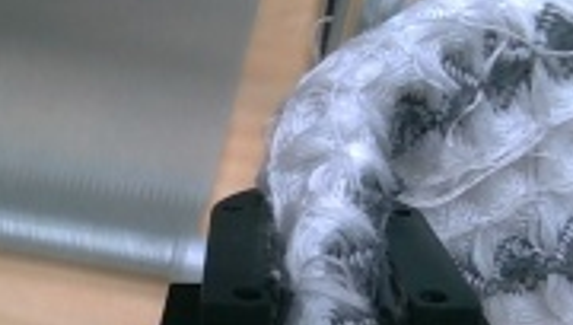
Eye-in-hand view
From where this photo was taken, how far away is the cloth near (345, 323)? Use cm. Approximately 8.2 cm.
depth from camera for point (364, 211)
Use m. Maybe 0.094 m.
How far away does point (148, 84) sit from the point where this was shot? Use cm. Approximately 20.8 cm.
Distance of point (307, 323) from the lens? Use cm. Close to 8.2 cm.
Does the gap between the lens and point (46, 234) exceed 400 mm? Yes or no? No
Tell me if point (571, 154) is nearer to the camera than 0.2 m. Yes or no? Yes
